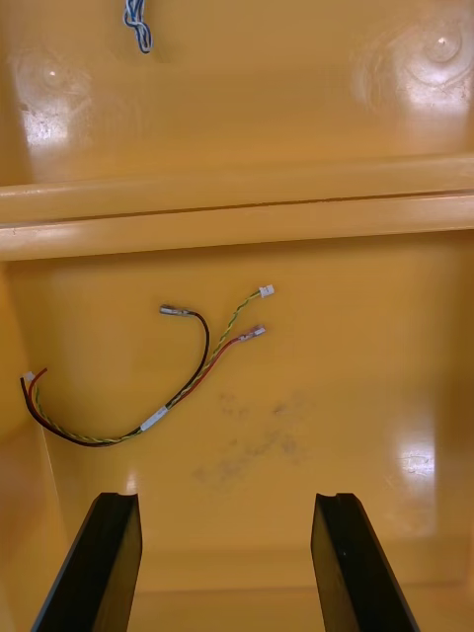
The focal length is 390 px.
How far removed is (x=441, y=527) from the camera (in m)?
0.284

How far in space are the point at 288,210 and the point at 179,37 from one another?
0.394 feet

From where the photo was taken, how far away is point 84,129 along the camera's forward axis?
8.47 inches

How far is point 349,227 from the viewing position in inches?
6.52

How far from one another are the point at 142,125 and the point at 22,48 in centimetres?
7.3

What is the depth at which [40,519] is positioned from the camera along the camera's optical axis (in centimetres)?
26.3

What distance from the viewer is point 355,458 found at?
26.9cm

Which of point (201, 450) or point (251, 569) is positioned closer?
point (201, 450)

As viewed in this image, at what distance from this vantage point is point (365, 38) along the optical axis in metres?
0.201

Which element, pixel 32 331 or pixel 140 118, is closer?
pixel 140 118

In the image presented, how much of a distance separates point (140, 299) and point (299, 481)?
16.8 cm

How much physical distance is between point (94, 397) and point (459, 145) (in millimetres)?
268

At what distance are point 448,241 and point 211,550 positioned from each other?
271 millimetres

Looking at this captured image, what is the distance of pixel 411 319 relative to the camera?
0.242 metres

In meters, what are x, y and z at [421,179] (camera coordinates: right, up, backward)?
(0.080, 0.057, -0.160)

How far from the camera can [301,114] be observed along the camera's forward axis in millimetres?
211

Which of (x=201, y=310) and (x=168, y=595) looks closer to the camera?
(x=201, y=310)

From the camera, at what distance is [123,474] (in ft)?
0.900

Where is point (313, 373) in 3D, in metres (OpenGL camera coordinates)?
(0.055, -0.038, -0.252)

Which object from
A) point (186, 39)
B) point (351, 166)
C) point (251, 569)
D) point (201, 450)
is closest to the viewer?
point (351, 166)

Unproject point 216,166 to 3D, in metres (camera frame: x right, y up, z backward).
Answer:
(-0.007, 0.084, -0.219)

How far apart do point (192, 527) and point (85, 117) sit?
28.1 centimetres

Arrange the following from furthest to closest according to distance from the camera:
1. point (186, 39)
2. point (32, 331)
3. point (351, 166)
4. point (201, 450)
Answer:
point (201, 450) → point (32, 331) → point (186, 39) → point (351, 166)
